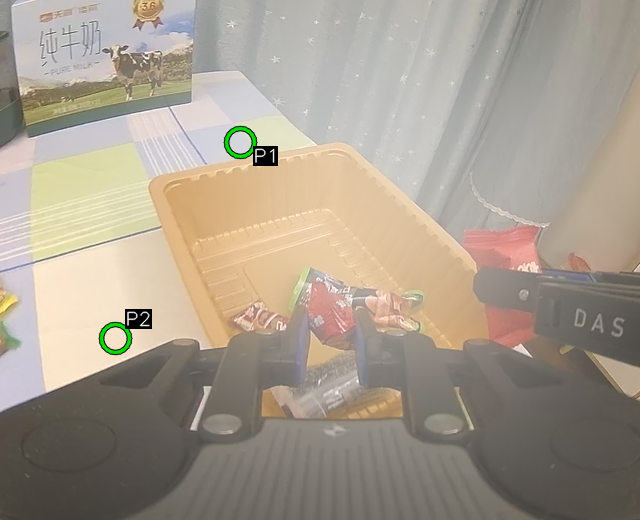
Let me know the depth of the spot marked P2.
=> 265 millimetres.
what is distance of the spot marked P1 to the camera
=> 482 millimetres.
